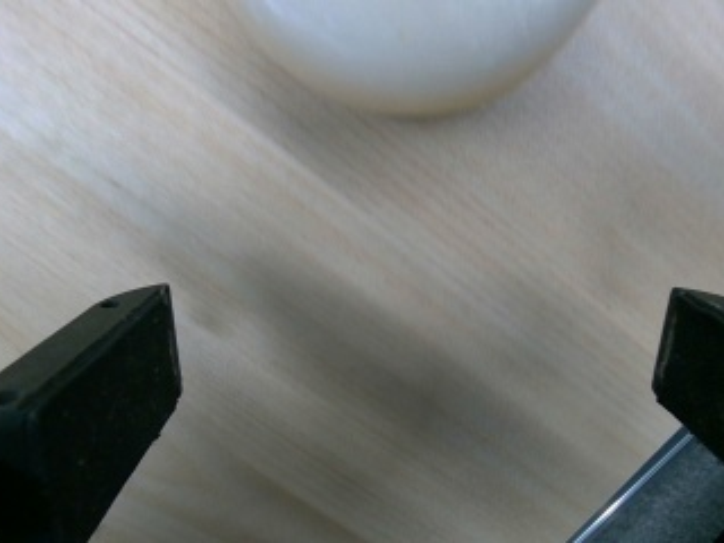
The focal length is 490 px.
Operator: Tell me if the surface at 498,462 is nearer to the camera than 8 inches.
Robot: yes
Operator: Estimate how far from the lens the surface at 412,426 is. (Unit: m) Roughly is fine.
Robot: Approximately 0.13 metres.
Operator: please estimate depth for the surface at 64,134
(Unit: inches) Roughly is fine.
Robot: It's about 4 inches away.
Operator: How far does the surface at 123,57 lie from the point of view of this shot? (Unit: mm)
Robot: It's about 100 millimetres away.
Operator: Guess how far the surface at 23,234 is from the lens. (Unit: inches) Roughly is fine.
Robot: I'd say 4 inches.
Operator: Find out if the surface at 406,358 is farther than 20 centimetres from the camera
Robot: no
